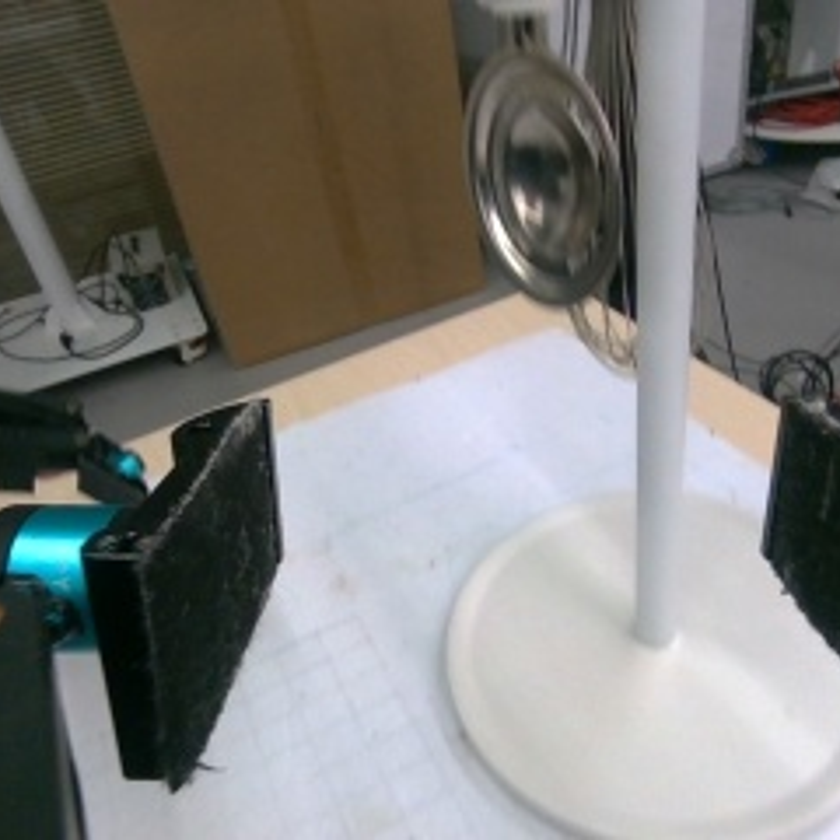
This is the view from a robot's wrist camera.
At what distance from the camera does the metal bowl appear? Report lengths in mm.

215 mm.

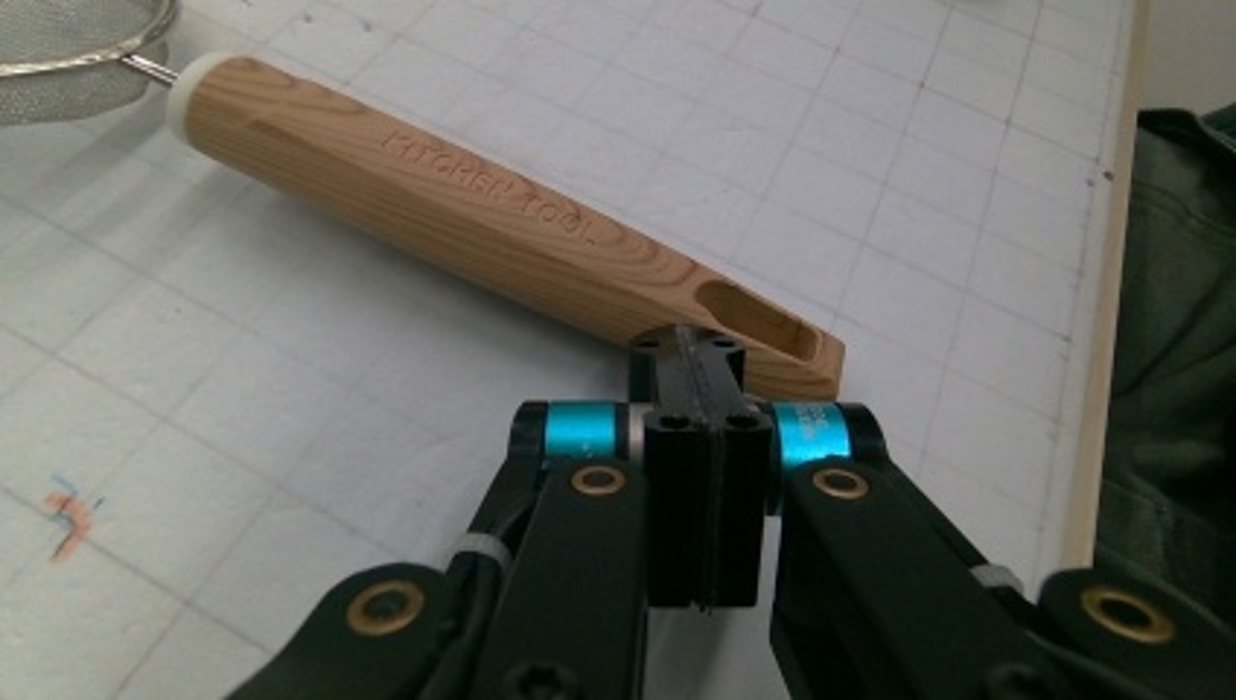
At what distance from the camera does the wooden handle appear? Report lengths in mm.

105 mm.

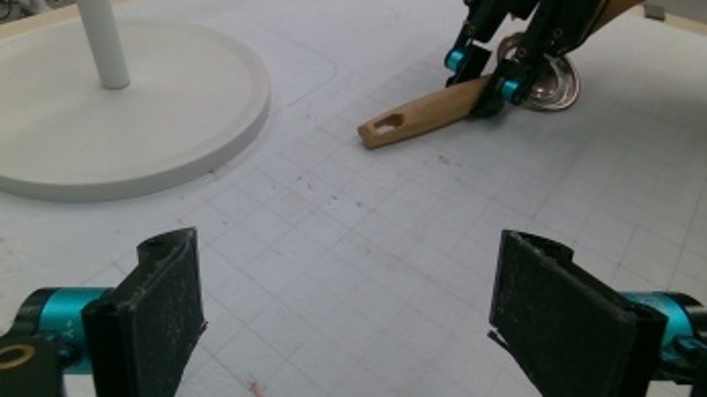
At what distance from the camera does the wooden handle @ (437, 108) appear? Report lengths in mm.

292 mm.

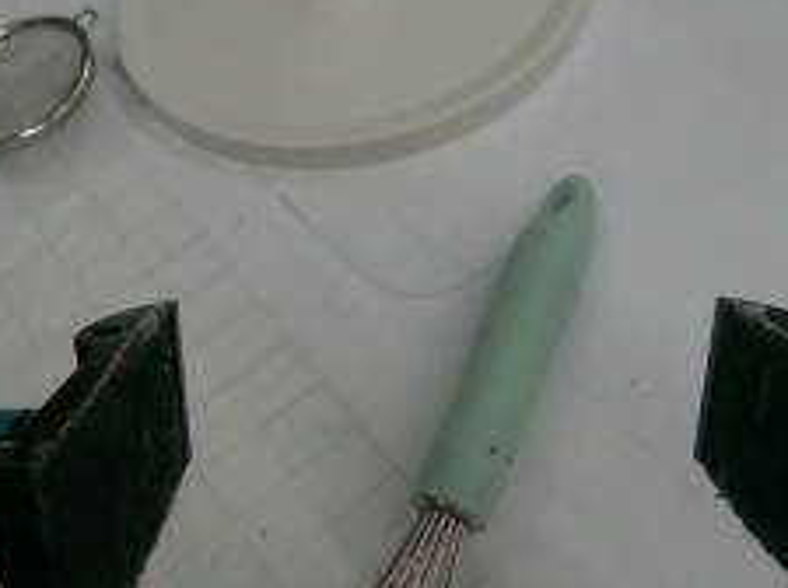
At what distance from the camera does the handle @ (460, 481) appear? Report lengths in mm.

189 mm.

